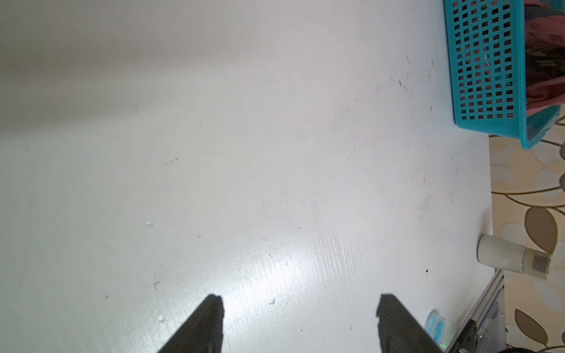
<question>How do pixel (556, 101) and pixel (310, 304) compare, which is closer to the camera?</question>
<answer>Pixel (310, 304).</answer>
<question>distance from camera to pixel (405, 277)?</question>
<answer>Around 0.363 m.</answer>
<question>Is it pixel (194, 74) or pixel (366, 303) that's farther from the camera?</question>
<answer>Pixel (366, 303).</answer>
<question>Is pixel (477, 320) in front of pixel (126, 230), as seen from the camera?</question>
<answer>No.</answer>
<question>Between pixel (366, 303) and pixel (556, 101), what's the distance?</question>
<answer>Around 0.444 m.</answer>
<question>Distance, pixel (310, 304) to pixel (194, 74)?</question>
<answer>Around 0.241 m.</answer>
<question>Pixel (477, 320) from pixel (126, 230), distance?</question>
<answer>Around 0.716 m.</answer>
